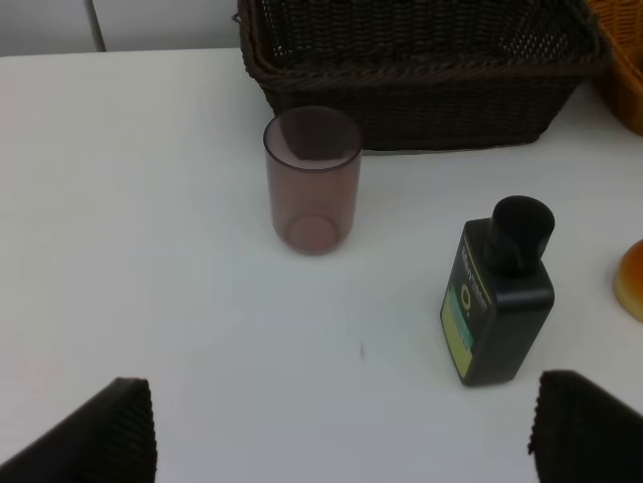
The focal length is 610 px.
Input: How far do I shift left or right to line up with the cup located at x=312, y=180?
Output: 1.1 cm left
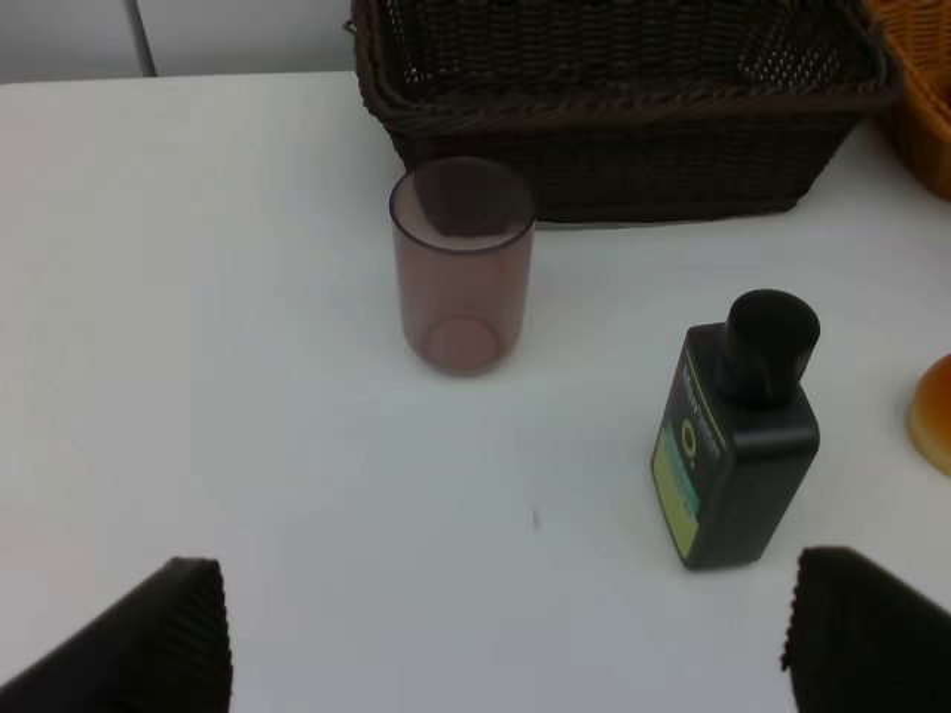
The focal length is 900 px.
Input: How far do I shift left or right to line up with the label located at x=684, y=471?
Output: 8.4 cm right
